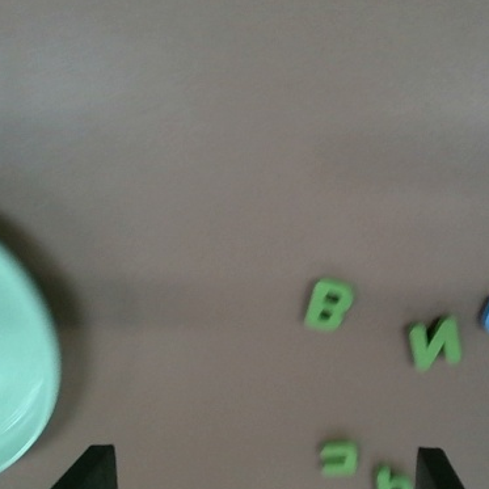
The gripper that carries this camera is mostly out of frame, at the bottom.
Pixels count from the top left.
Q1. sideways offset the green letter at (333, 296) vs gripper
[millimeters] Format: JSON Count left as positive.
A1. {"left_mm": -33}

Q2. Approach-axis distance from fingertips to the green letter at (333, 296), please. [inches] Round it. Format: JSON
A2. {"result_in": 7}

